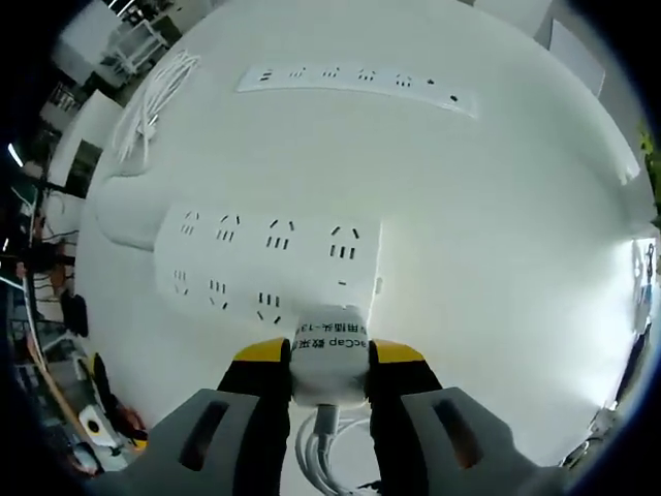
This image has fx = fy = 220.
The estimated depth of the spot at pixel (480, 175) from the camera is 0.18m.
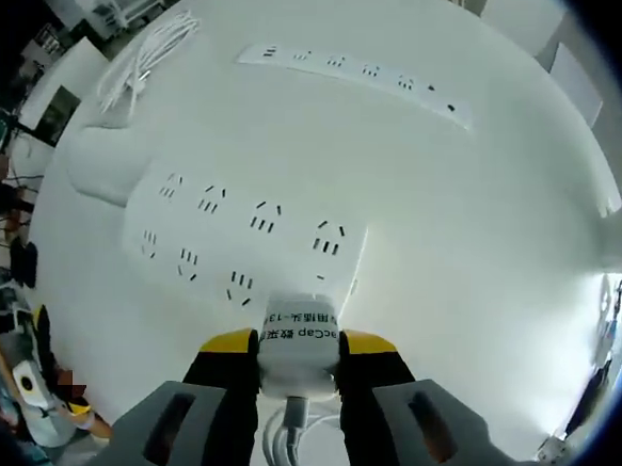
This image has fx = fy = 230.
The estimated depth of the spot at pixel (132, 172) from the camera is 0.20m.
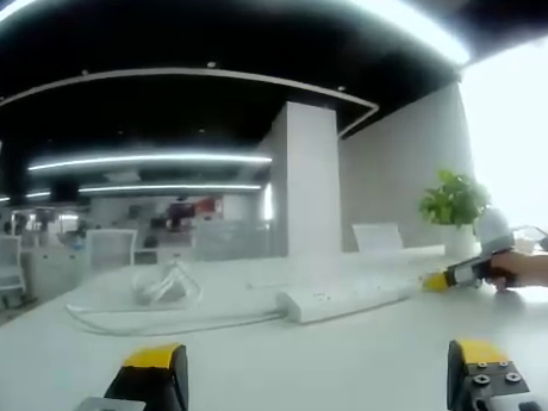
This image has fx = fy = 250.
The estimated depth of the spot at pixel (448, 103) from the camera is 2.10m.
